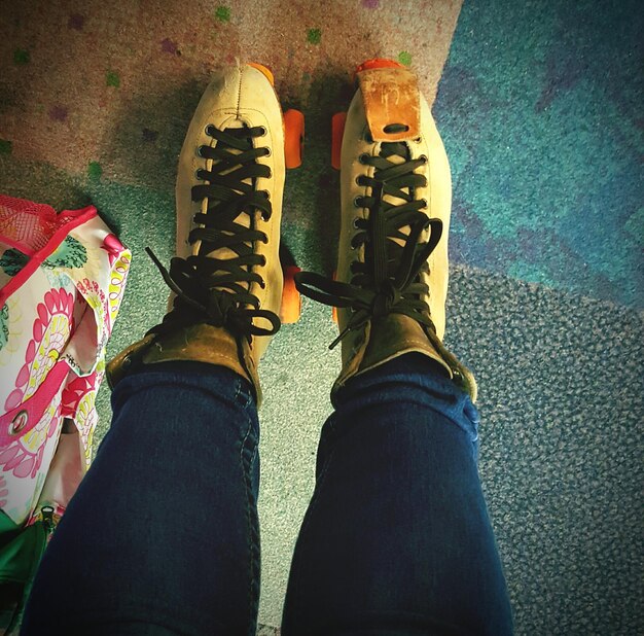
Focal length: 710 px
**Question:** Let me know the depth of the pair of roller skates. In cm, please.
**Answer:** 67

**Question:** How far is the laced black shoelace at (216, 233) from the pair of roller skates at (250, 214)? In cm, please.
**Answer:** 4

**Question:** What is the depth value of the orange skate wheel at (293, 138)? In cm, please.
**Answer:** 69

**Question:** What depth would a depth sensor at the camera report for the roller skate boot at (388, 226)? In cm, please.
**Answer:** 66

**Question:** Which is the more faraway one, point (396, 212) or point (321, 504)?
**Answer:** point (396, 212)

